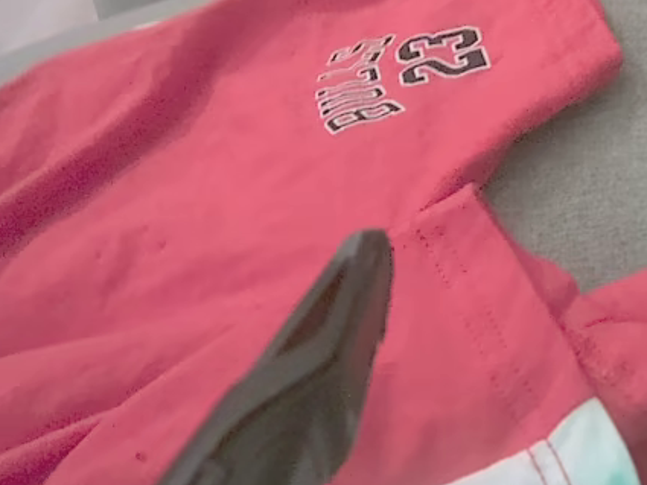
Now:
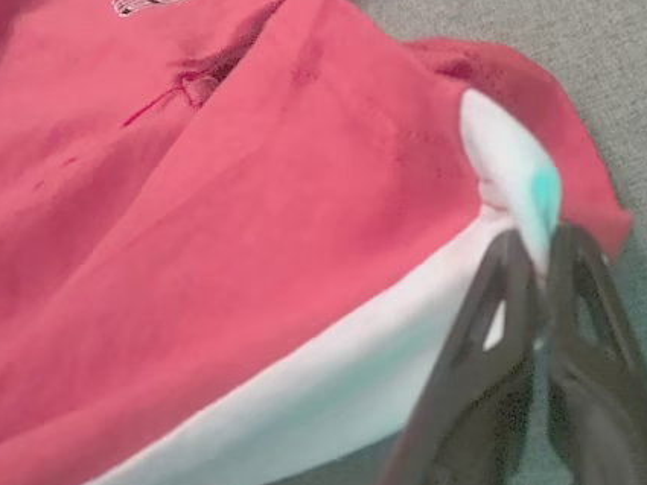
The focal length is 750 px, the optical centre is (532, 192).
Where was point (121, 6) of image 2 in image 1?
[325, 110]
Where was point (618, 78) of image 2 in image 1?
out of view
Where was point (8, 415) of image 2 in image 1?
out of view
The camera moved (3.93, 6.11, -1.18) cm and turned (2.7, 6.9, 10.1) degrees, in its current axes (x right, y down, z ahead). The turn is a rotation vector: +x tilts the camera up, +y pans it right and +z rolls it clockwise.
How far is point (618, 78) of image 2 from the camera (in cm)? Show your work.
Same point in image 1: out of view, so can't triangulate
Depth ≈ 18.9 cm
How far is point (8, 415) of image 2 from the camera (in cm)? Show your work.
Same point in image 1: out of view, so can't triangulate
Depth ≈ 15.2 cm
